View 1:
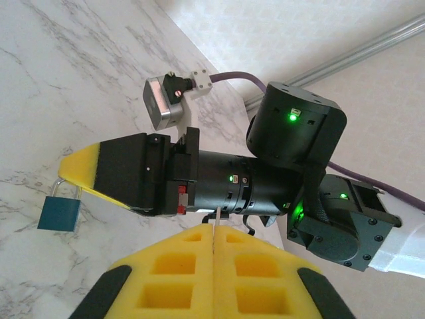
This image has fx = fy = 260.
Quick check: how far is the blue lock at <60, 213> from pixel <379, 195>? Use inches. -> 10.8 in
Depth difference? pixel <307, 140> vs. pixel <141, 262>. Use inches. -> 5.3 in
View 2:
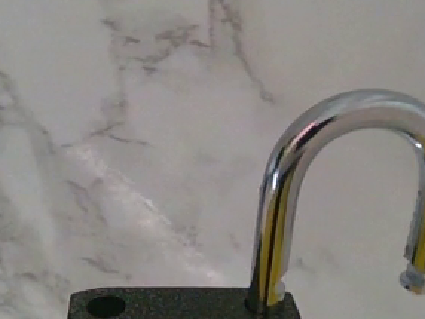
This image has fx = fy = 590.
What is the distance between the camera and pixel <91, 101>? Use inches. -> 6.6 in
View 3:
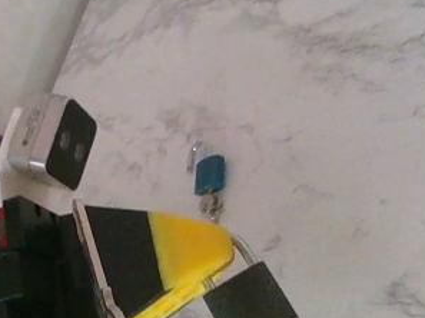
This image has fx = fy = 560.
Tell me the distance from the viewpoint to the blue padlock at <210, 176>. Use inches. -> 16.0 in
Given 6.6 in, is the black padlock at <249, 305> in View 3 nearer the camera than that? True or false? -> False
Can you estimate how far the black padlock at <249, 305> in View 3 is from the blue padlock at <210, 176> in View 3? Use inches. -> 6.7 in
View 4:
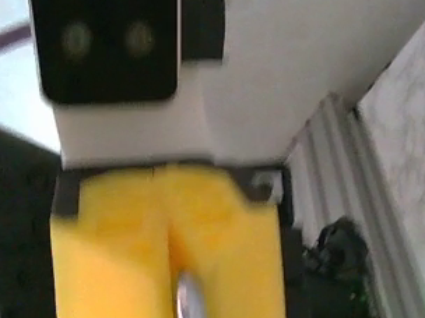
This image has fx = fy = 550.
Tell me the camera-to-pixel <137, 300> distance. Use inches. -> 3.9 in
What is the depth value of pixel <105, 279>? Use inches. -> 4.1 in
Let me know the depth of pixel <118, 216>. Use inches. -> 4.7 in
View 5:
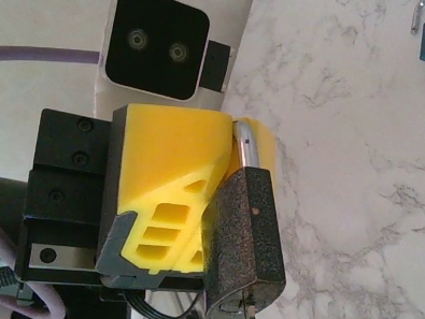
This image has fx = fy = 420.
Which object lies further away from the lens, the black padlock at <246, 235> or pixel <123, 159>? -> Pixel <123, 159>
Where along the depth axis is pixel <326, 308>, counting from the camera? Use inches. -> 12.1 in
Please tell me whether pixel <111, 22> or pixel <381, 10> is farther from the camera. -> Pixel <381, 10>
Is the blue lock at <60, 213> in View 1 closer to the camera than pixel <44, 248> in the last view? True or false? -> False
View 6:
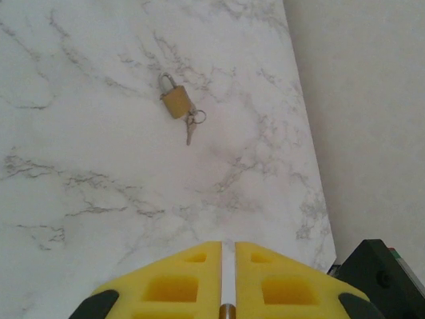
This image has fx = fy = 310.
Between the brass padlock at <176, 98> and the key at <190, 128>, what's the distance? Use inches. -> 1.4 in
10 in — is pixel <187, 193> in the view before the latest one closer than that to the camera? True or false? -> True
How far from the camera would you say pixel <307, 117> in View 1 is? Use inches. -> 7.6 in
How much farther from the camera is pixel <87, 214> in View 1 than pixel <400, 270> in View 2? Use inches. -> 4.0 in
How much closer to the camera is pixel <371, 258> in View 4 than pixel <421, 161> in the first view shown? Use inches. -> 8.7 in
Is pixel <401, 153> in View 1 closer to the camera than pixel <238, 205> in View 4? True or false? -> False
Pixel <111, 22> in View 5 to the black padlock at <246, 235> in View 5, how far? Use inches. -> 5.1 in
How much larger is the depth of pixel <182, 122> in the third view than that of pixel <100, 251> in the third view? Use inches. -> 9.3 in
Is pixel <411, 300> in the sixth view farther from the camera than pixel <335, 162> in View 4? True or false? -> False
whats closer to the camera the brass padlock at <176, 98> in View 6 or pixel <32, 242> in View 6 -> Pixel <32, 242> in View 6
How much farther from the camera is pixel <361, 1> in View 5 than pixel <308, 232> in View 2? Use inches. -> 8.4 in
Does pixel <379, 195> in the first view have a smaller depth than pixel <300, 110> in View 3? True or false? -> True
